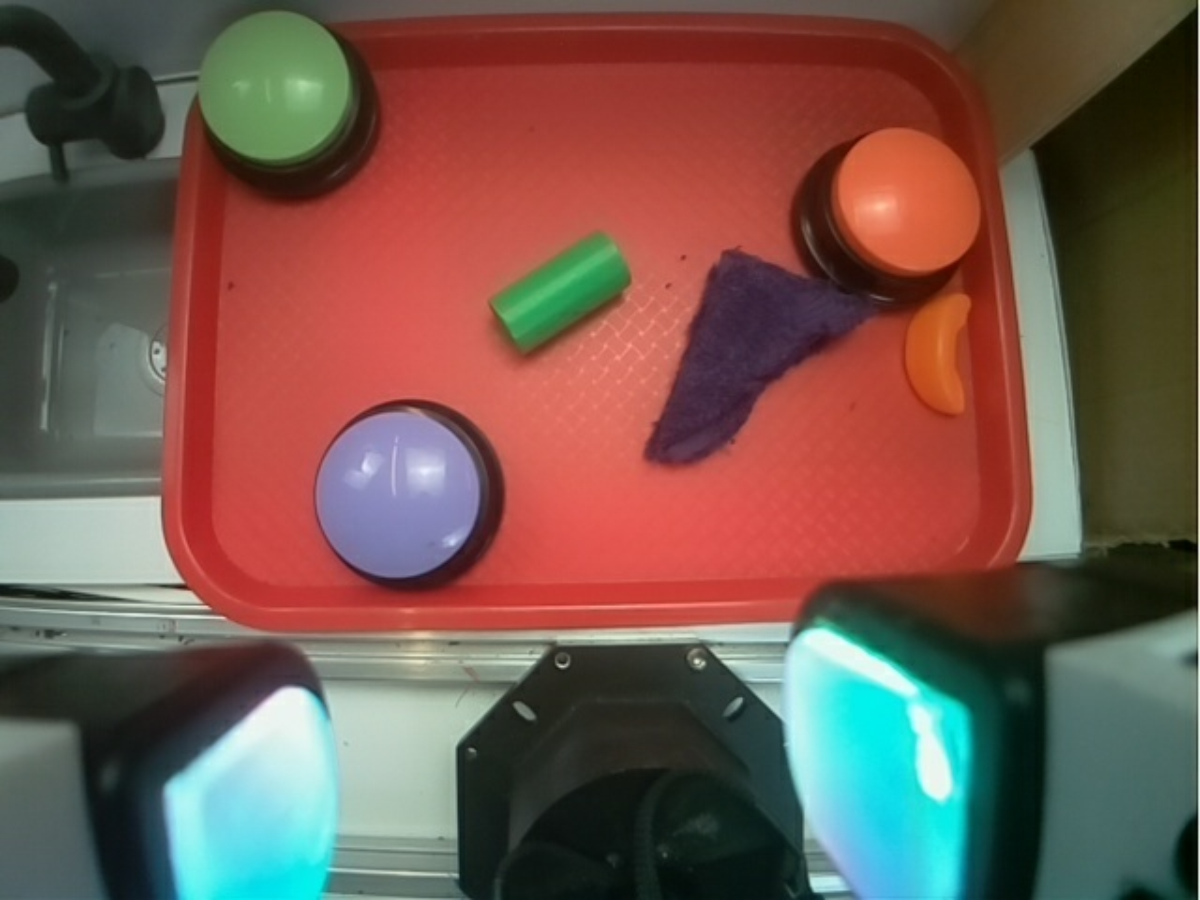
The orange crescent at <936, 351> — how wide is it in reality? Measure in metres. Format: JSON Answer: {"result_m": 0.03}
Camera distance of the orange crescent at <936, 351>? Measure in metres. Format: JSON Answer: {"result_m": 0.32}
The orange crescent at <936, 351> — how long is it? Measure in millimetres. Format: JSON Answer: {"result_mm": 62}
